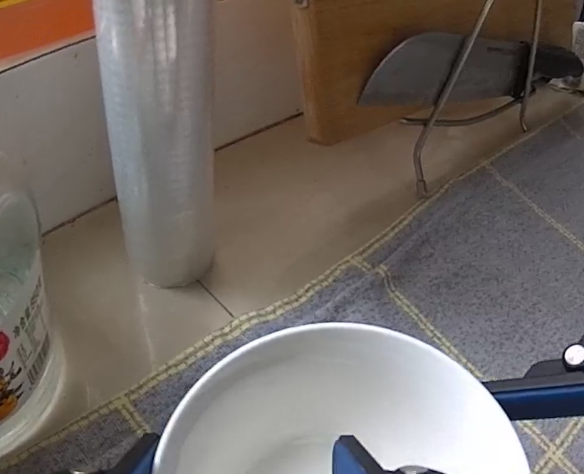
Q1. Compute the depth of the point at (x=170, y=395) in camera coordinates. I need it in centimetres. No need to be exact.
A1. 22 centimetres

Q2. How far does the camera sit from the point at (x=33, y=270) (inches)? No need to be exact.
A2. 7 inches

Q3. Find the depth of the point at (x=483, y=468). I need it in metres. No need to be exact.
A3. 0.14 metres

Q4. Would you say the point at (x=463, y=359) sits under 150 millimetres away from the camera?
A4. no

